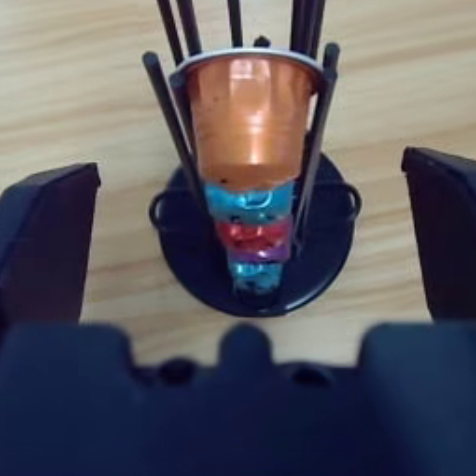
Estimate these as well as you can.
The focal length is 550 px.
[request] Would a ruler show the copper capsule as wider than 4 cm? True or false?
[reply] False.
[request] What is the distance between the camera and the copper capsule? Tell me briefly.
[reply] The copper capsule is at a depth of 11.8 cm.
